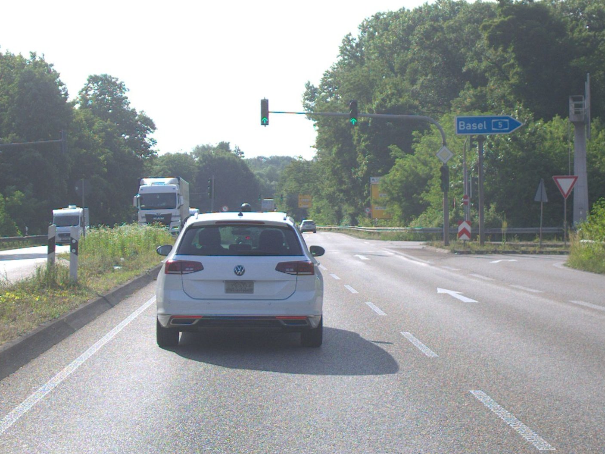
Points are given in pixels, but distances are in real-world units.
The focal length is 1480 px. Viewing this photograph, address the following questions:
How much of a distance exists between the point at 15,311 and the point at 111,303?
4.35m

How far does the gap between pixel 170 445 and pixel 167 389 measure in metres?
3.06

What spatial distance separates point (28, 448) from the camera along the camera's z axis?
933 cm

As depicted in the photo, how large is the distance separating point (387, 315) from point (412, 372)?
7261 millimetres

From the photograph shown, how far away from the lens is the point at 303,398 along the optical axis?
12.0m

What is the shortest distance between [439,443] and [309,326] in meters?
4.75

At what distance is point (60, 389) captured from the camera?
40.6 ft

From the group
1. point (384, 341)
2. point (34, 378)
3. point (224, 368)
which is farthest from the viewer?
point (384, 341)

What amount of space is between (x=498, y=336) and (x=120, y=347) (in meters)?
4.84

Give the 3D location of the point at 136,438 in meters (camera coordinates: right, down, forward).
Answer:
(-1.11, 1.40, 9.82)

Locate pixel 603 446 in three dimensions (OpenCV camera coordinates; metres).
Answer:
(1.97, 1.42, 9.71)

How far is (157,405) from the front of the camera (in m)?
11.5

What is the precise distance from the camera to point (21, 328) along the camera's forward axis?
640 inches

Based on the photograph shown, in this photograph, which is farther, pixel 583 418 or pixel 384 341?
pixel 384 341

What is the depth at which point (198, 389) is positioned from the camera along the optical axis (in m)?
12.6

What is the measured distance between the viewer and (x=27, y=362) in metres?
13.8

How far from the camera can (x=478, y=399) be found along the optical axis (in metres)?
12.0

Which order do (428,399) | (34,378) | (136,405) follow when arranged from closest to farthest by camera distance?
(136,405), (428,399), (34,378)

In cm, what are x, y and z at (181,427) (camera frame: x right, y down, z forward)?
(-84, 138, 1025)

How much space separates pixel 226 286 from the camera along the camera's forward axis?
14.4m

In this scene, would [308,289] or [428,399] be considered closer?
[428,399]

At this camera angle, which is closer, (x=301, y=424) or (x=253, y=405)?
(x=301, y=424)

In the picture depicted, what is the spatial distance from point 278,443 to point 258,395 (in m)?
2.58
